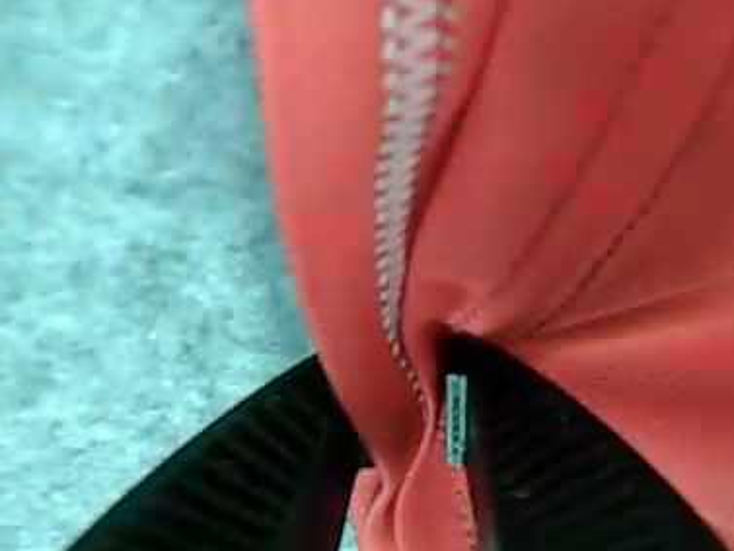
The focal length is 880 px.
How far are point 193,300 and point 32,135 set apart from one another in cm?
2.9

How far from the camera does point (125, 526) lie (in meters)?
0.10

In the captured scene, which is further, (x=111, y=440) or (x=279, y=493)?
(x=111, y=440)

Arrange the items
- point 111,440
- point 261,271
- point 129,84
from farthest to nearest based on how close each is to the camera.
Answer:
point 111,440
point 261,271
point 129,84

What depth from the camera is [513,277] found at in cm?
10.9

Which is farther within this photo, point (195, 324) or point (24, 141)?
point (195, 324)

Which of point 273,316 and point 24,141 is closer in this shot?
point 24,141

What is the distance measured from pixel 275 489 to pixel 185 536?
0.035ft

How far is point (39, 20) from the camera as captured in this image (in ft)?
0.26

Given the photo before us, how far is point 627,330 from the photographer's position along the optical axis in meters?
0.12

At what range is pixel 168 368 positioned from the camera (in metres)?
0.12

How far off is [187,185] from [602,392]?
6.9cm

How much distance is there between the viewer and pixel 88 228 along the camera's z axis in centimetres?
9.8

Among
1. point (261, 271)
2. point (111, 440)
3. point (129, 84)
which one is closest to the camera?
point (129, 84)

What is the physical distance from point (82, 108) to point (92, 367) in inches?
1.67

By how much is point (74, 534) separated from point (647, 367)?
9.5 cm

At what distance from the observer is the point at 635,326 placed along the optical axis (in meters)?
0.12

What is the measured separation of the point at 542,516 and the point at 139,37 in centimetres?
6.1

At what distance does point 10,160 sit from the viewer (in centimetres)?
9.0

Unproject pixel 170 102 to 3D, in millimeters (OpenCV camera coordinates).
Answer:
(-19, -17, 86)

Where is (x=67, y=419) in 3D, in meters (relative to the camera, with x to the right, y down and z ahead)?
(-0.041, 0.019, 0.126)

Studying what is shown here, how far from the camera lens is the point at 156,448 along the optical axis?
13.3 centimetres

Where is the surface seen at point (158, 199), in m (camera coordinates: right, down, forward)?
(-0.022, -0.008, 0.096)
